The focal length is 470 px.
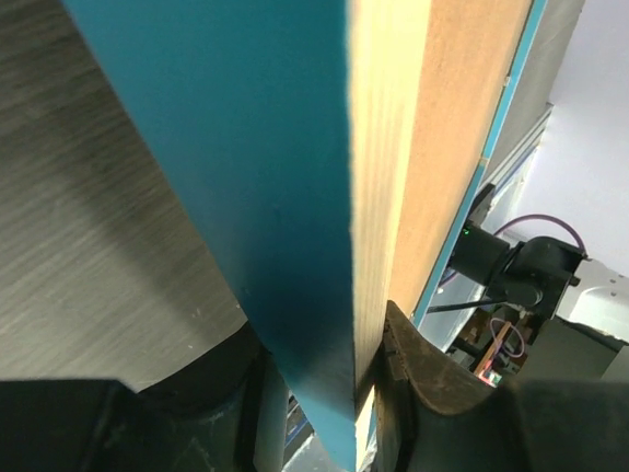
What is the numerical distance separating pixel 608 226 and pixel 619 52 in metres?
0.299

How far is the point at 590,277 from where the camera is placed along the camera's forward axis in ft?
1.647

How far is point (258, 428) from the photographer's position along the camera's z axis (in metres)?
0.090

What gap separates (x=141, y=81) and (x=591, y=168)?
837mm

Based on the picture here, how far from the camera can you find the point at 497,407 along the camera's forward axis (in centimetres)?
4.0

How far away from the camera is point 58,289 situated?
17.0cm

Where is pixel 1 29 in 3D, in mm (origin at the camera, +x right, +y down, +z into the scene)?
(-77, -51, 120)

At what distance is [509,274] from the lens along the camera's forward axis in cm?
53.7

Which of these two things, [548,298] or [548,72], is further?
[548,72]

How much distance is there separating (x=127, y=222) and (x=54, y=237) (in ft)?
0.088

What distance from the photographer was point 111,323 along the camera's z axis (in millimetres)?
198

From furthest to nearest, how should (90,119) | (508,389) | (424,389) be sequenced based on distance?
(90,119) > (424,389) > (508,389)

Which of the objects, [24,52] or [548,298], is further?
[548,298]

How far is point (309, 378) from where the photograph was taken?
0.362ft

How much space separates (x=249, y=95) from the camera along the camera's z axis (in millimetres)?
43

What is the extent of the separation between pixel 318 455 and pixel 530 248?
360mm

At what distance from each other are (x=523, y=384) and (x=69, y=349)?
19.1 centimetres

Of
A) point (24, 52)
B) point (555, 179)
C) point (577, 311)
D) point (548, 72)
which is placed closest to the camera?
point (24, 52)

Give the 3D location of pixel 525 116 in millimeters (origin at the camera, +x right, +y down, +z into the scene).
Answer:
(282, -159, 617)

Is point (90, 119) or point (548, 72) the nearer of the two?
point (90, 119)

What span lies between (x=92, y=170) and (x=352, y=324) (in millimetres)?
119

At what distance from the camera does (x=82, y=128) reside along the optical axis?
149mm

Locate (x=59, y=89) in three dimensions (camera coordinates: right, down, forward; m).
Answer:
(-0.072, -0.042, 0.138)
